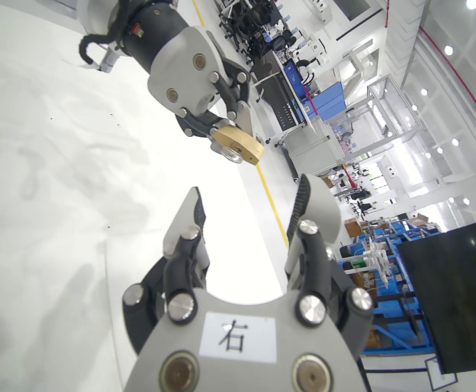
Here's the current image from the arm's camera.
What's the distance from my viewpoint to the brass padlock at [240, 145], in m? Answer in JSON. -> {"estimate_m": 0.166}
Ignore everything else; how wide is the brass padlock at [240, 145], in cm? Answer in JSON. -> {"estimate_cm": 2.1}
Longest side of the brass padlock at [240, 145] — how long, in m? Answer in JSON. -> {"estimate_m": 0.050}
